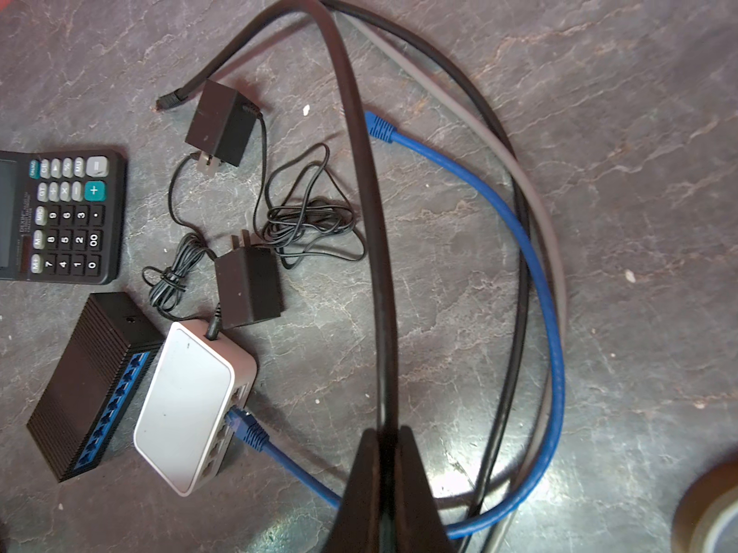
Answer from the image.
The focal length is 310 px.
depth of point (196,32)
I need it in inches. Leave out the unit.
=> 11.1
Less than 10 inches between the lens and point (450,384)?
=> Yes
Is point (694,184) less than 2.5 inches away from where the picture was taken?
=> No
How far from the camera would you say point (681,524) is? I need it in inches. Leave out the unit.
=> 5.7
